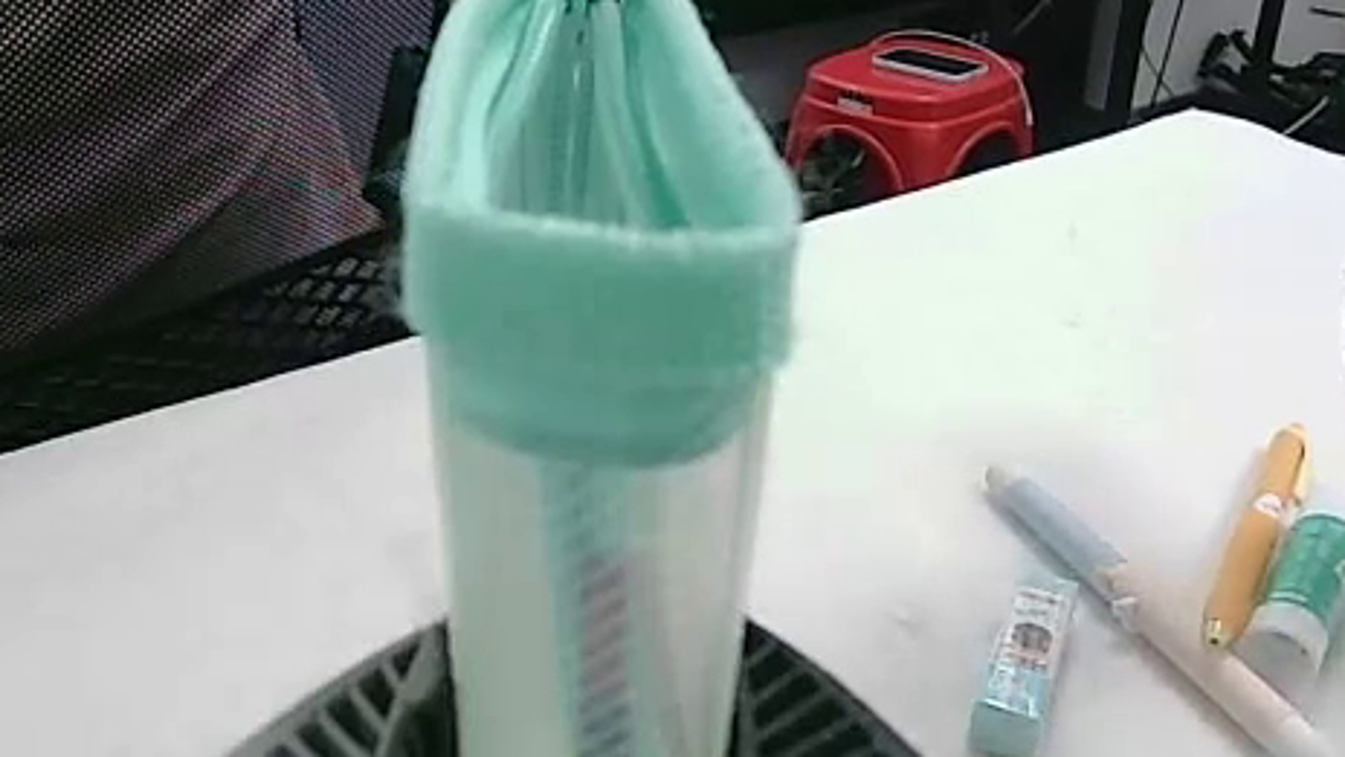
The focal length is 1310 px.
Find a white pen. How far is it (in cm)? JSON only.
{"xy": [1247, 700], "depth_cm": 33.2}
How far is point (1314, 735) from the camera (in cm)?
32.1
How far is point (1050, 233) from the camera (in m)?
0.620
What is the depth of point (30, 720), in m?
0.377
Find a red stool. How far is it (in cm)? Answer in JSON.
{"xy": [900, 114], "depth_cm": 232.4}
